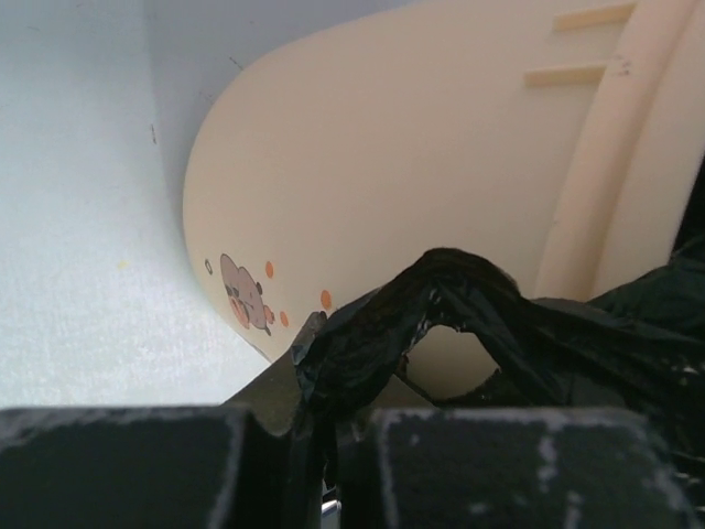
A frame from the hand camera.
the surface at (128, 468) depth estimate ... 3.0 centimetres.
true distance the surface at (210, 183) to the surface at (593, 170) ... 17.2 centimetres.
depth of the bin near (394, 165) ... 13.0 centimetres.
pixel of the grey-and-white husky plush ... No grey-and-white husky plush in view.
